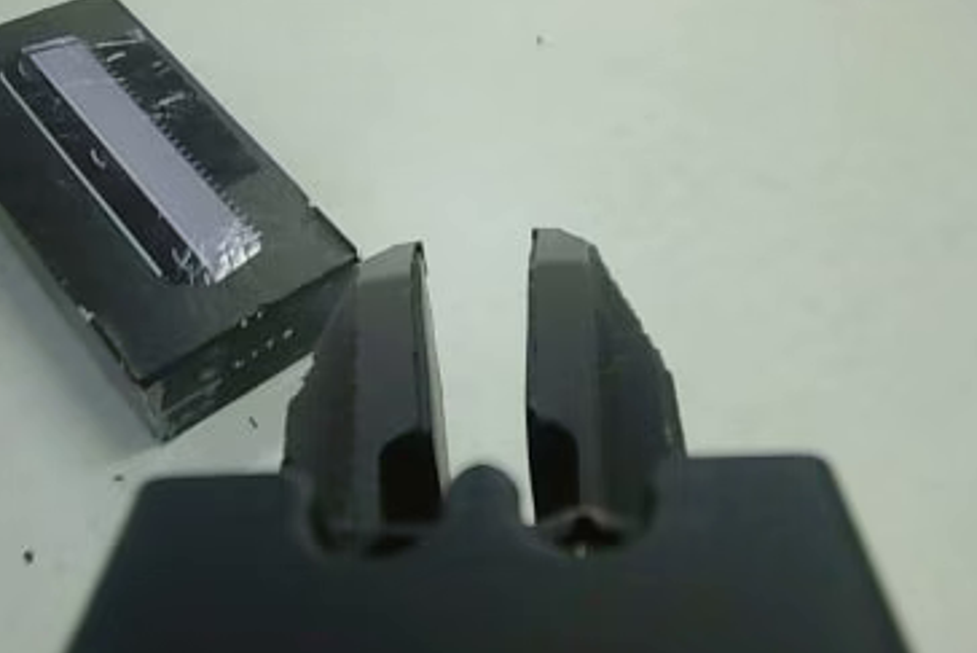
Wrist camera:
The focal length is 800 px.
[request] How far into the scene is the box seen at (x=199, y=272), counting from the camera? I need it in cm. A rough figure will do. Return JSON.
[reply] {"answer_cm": 18}
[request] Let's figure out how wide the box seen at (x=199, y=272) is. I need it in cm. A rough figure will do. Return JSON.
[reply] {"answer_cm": 6}
